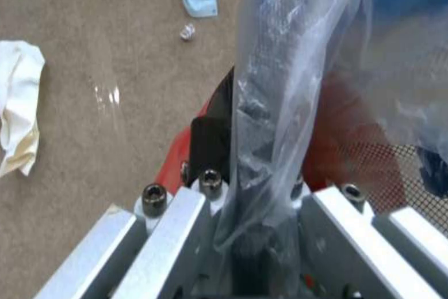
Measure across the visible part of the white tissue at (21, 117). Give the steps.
Physical size ≈ 20.9 cm
Opposite edges: (12, 41), (28, 173)
Size in pixels = √((28 - 12)² + (173 - 41)²) = 133 px
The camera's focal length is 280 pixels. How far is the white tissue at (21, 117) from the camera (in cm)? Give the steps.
Depth = focal length · physical size / size in pixels = 280 · 20.9 / 133 = 44.0 cm
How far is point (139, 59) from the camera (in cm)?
57.2
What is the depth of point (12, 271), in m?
0.39
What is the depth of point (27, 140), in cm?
43.6
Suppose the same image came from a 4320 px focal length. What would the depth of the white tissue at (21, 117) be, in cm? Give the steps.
Depth = focal length · physical size / size in pixels = 4320 · 20.9 / 133 = 678.9 cm
